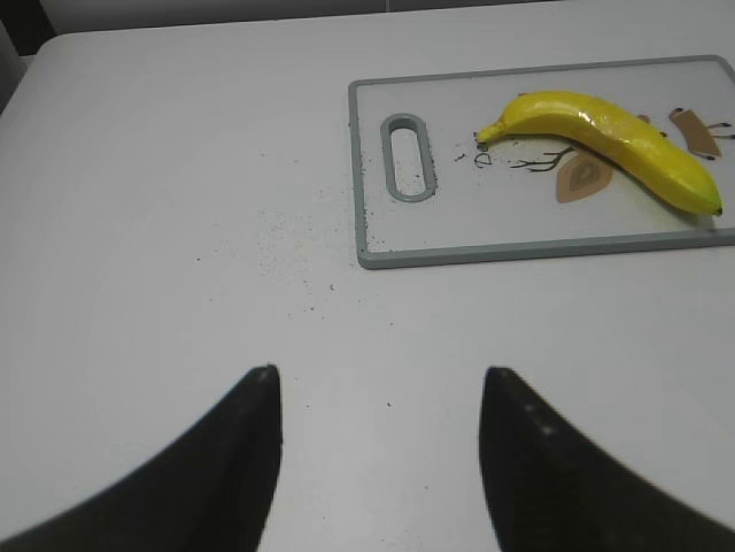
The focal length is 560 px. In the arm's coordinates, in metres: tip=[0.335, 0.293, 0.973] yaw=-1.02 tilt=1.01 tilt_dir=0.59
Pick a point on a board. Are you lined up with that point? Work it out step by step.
Board: at (482, 213)
Going straight down, the gripper lands: below the picture
Offset right in the picture: about 0.072 m
Offset up in the picture: about 0.248 m
Picture right, in the arm's axes = (cos(yaw), sin(yaw)) = (cos(-1.02), sin(-1.02)) = (0.523, -0.852)
Picture up, in the arm's axes = (-sin(yaw), cos(yaw)) = (0.852, 0.523)
Move = offset right * picture right + offset up * picture up = 0.072 * (0.523, -0.852) + 0.248 * (0.852, 0.523) = (0.249, 0.068) m
New position = tip + move = (0.335, 0.293) + (0.249, 0.068) = (0.584, 0.361) m
Distance to move = sqrt(0.249^2 + 0.068^2) = 0.258 m
Lined up (within 0.02 m)? 0.258 >= 0.02, so no
